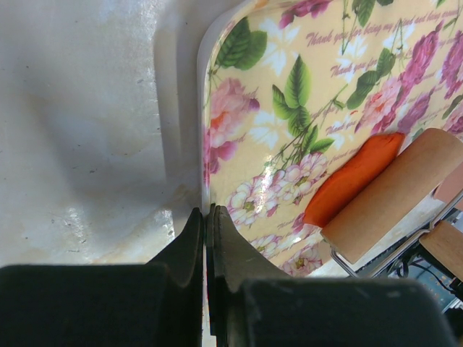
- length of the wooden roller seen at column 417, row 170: 11.7 cm.
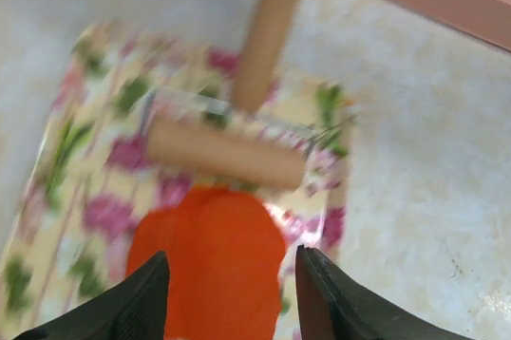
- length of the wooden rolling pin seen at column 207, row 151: 10.5 cm.
